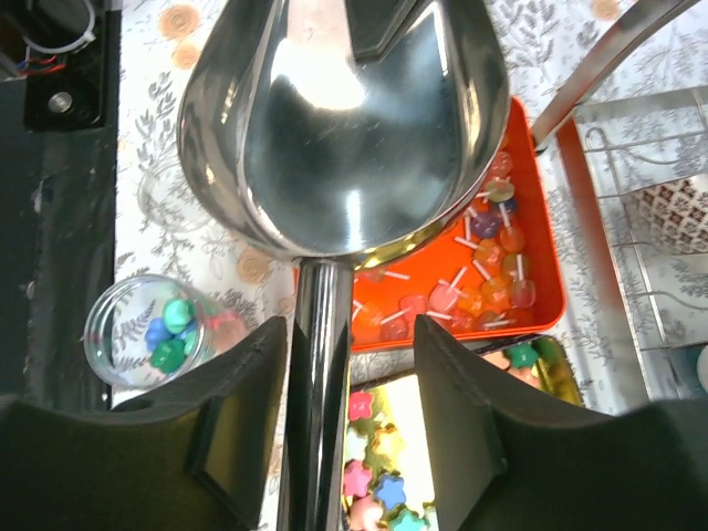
Query: Out of point column 408, row 136 and point column 310, row 446, which is closer in?
Result: point column 310, row 446
Query: Tell me how far into the scene point column 616, row 254 sits, measured from the camera. Answer in centimeters.
Result: about 35.6 centimetres
Query: For my depth test, please say which of point column 470, row 403 and point column 218, row 351 is the farther object.
Result: point column 218, row 351
Query: please estimate depth for point column 53, row 180
Answer in centimeters.
Result: about 37.6 centimetres
Query: How far from the camera would you say point column 534, row 227 is? Answer in centimeters.
Result: about 33.1 centimetres
Query: Straight-line distance, point column 616, row 254 to point column 408, row 136? Answer in centimeters.
Result: about 27.0 centimetres
